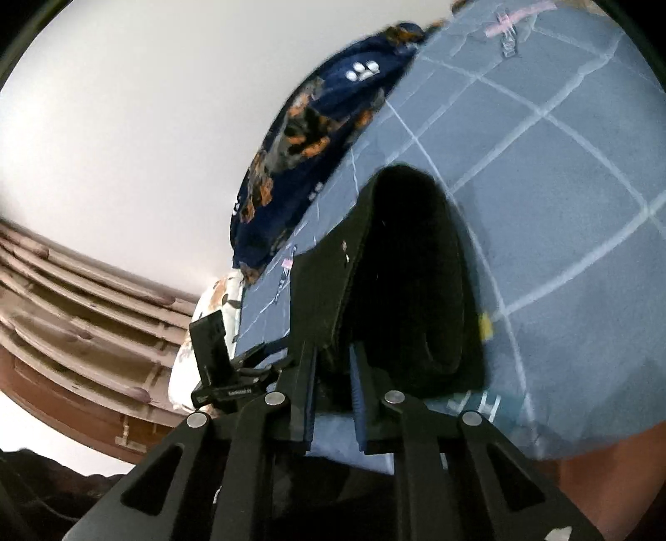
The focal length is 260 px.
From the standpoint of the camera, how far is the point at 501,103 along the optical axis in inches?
6.54

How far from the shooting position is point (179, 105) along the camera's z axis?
49.5 cm

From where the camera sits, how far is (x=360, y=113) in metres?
0.423

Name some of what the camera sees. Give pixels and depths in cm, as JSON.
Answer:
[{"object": "pants", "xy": [400, 275], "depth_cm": 20.7}]

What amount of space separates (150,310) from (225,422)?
4.487 ft

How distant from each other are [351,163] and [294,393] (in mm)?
443

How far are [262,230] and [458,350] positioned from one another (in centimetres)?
59.9

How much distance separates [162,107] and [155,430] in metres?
1.368

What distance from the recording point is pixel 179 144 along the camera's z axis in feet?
1.971

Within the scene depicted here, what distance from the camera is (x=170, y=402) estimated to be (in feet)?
3.135

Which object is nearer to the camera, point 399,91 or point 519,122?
point 519,122

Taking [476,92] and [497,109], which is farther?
[476,92]

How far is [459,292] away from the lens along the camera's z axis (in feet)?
0.511

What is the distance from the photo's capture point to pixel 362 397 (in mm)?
81

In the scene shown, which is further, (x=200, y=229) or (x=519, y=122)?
(x=200, y=229)

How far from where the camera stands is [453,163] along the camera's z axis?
8.50 inches

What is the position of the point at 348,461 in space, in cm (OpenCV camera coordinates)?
(1.6, 17.4, 20.6)

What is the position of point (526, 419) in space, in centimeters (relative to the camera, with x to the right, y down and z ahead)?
(11.2, 7.8, 9.9)
